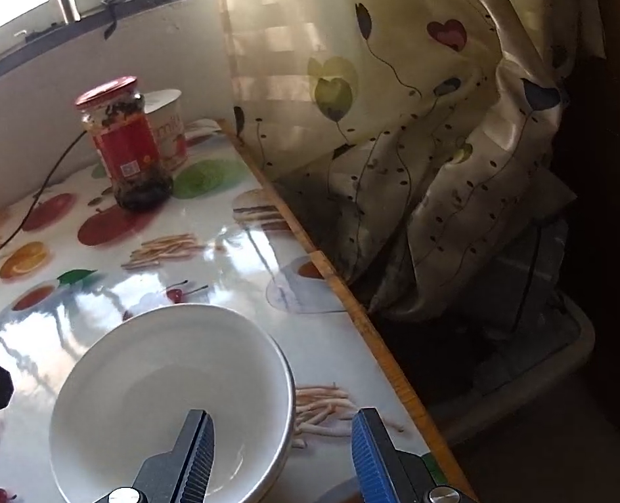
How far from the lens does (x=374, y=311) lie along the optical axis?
50.5 cm

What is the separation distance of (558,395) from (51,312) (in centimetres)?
96.0

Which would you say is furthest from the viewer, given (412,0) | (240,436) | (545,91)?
(412,0)

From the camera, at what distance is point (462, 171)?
41.1cm

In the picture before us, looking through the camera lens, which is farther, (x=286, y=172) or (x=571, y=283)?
(x=571, y=283)

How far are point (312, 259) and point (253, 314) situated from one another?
0.206 feet

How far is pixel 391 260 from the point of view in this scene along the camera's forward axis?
48.2cm

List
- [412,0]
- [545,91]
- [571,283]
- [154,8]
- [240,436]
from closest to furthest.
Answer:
[240,436] < [545,91] < [412,0] < [154,8] < [571,283]

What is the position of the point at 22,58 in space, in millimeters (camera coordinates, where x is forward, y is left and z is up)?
(427, 400, 304)

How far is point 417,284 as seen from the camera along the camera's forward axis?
475mm

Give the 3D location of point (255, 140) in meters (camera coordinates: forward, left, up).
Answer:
(0.516, 0.069, 0.147)

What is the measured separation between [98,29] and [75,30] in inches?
1.33

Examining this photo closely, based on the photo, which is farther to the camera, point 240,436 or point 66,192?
point 66,192

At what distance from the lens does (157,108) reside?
15.98 inches

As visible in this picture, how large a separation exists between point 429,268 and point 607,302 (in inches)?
20.25

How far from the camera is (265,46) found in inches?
17.20

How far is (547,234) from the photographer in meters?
0.56

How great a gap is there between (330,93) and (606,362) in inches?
30.18

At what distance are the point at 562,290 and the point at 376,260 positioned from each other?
0.49 m

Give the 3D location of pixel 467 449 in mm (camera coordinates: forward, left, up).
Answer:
(694, -324, -382)

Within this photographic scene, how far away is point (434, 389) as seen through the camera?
1.749 ft

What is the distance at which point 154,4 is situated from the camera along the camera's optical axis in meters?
0.47

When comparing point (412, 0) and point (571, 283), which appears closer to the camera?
point (412, 0)
